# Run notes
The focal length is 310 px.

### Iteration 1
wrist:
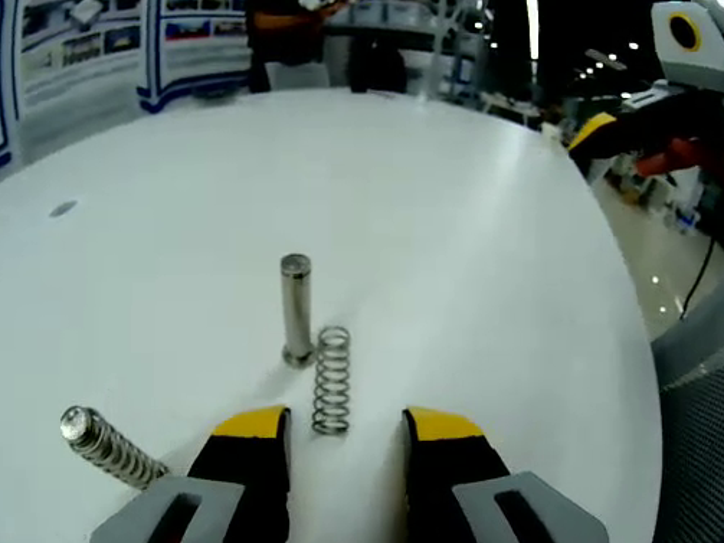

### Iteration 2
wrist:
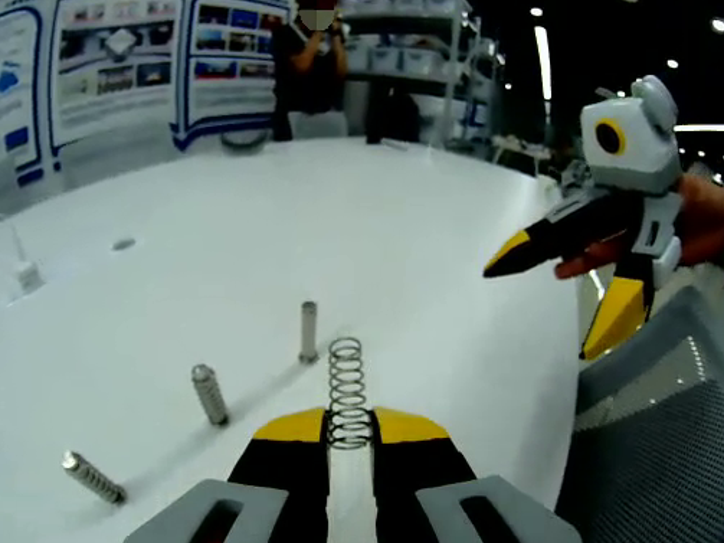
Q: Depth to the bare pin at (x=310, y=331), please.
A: 0.229 m
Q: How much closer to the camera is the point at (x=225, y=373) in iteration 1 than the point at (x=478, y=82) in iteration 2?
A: 2.508 m
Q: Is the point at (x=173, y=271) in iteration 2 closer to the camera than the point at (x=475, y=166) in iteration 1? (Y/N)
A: Y
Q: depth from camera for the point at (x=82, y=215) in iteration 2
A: 0.444 m
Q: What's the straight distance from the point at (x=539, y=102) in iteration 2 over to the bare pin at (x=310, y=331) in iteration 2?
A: 6.003 m
